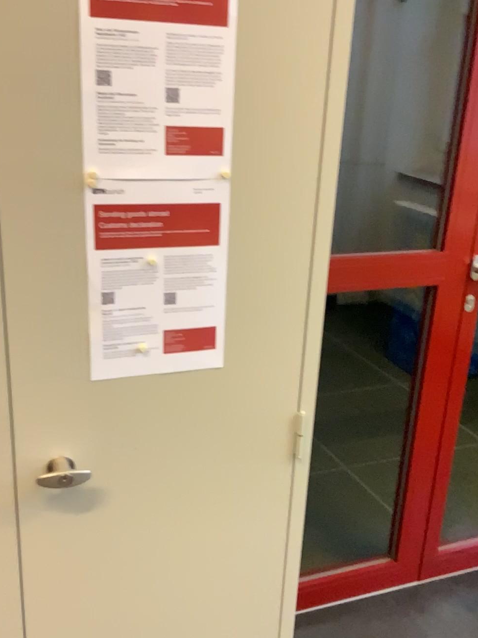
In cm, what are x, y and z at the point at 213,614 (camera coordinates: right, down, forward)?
(-5, 54, 143)

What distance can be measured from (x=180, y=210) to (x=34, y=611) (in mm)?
694

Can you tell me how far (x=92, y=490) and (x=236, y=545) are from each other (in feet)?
0.98

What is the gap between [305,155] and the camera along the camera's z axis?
1.20 meters

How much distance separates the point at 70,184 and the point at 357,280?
1105 mm

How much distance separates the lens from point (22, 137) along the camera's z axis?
1.04 meters

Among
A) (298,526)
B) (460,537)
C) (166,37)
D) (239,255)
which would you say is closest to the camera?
(166,37)

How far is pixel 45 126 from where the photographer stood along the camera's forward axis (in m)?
1.04

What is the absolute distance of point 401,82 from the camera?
4847mm

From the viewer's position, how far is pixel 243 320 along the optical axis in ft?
4.09

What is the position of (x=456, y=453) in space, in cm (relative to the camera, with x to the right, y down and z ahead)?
(95, 59, 337)

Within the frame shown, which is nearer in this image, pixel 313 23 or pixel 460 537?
pixel 313 23

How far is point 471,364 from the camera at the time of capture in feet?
14.3

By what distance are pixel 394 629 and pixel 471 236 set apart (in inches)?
45.7

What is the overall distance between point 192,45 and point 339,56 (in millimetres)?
226

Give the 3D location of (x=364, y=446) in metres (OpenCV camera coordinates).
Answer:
(0.55, 0.55, 3.39)

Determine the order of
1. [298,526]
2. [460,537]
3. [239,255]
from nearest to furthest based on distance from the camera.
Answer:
[239,255] → [298,526] → [460,537]

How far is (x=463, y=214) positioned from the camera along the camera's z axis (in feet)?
6.79

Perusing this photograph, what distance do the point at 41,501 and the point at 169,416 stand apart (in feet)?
0.77

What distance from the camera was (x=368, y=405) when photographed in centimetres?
380

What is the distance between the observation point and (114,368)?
119 centimetres

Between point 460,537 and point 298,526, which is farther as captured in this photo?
point 460,537
